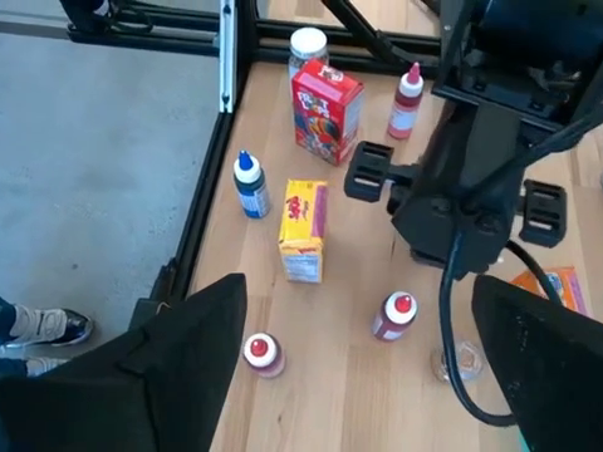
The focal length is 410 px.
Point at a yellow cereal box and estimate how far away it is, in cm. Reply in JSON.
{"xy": [300, 244], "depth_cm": 37.7}
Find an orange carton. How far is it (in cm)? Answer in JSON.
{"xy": [572, 295], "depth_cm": 35.4}
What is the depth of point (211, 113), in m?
1.648
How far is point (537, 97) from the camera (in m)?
0.205
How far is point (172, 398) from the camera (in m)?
0.066
